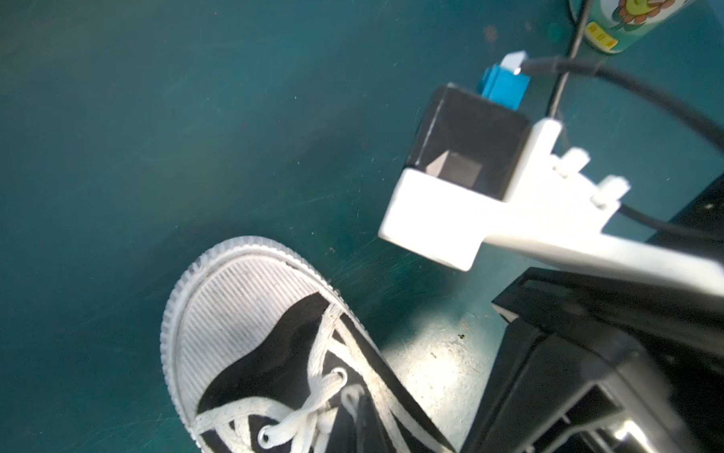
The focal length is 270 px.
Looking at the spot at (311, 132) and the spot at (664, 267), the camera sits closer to the spot at (664, 267).
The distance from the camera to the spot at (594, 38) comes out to 25.8 centimetres.
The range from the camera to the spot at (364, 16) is 20.2 centimetres.
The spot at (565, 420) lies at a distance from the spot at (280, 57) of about 21.9 centimetres.
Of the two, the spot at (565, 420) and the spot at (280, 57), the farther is the spot at (280, 57).
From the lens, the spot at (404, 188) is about 8.2 centimetres away.
